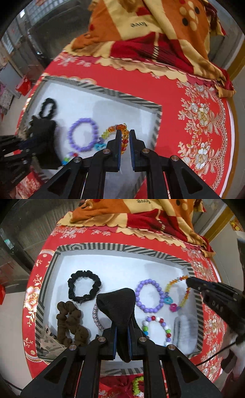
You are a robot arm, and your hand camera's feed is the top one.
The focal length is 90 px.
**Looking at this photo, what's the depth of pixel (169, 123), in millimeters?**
179 millimeters

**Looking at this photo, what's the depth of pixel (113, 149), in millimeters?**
80 millimeters

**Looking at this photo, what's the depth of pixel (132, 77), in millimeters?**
229 millimeters

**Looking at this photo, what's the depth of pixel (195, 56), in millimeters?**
204 millimeters

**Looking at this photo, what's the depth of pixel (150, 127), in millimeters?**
171 millimeters

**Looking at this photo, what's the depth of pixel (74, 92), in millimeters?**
210 millimeters

